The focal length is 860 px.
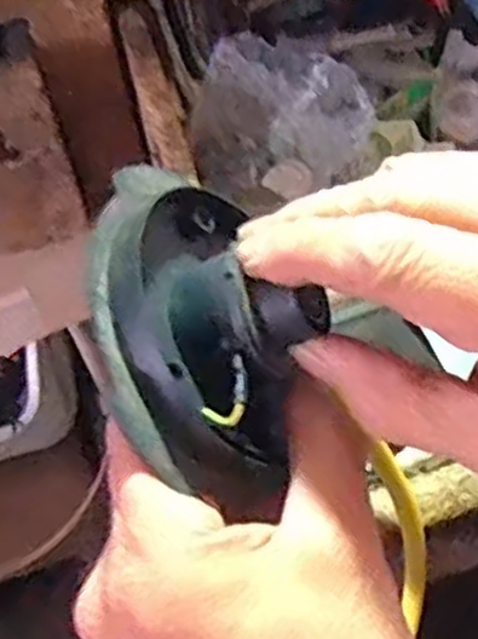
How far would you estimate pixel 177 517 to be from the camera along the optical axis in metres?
0.214

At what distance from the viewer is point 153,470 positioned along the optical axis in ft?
0.725

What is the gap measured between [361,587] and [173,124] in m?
0.256

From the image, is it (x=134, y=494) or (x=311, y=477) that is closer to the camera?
(x=134, y=494)

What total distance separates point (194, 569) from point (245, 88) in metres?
0.294

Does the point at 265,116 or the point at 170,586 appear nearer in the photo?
the point at 170,586

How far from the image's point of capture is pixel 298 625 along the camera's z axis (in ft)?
0.704

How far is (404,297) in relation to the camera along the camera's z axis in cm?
20.1

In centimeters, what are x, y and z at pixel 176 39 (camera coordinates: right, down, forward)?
(-3.6, -15.8, 47.7)

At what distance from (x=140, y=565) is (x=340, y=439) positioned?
6.9 cm

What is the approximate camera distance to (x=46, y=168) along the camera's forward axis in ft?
1.541

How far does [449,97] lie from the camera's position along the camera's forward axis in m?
0.496

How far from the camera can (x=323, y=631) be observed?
216mm

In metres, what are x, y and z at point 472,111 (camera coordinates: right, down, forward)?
(0.139, -0.123, 0.496)

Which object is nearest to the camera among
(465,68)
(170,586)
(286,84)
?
(170,586)

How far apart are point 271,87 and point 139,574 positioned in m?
0.297

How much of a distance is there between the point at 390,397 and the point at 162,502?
0.208ft

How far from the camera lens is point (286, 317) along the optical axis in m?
0.236

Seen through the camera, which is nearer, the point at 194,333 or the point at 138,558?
the point at 138,558

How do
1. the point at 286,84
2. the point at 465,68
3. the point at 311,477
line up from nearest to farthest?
the point at 311,477, the point at 286,84, the point at 465,68

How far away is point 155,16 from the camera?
46.9 cm

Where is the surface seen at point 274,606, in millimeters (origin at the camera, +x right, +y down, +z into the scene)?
(9, 69, 214)
